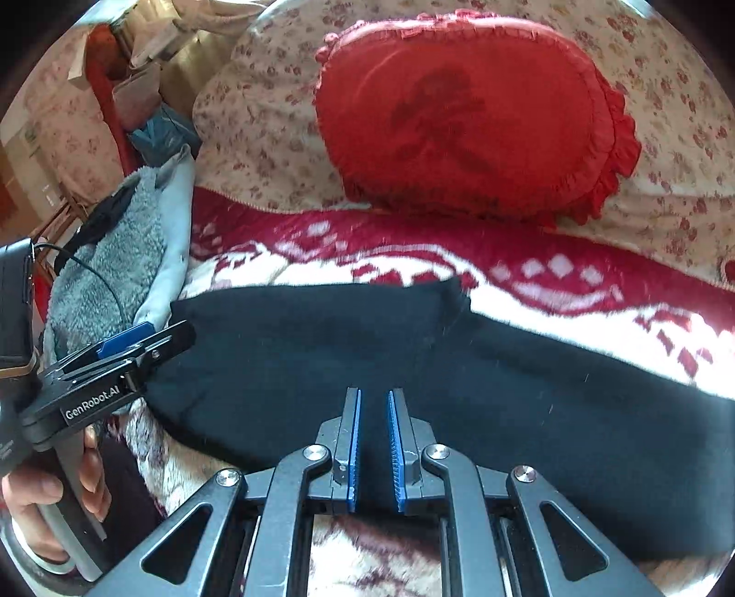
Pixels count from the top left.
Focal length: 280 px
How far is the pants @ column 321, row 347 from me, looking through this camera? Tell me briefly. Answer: From the viewpoint of this photo, the pants @ column 321, row 347 is 181 mm away.
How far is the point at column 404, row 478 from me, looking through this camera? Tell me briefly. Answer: From the viewpoint of this photo, the point at column 404, row 478 is 72 mm away.
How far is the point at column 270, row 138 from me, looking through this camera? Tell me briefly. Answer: From the viewpoint of this photo, the point at column 270, row 138 is 467 mm away.
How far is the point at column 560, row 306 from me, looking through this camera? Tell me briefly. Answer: From the viewpoint of this photo, the point at column 560, row 306 is 178 mm away.
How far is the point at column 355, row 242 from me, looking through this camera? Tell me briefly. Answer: From the viewpoint of this photo, the point at column 355, row 242 is 292 mm away.
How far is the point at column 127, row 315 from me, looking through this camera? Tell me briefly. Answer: From the viewpoint of this photo, the point at column 127, row 315 is 297 mm away.
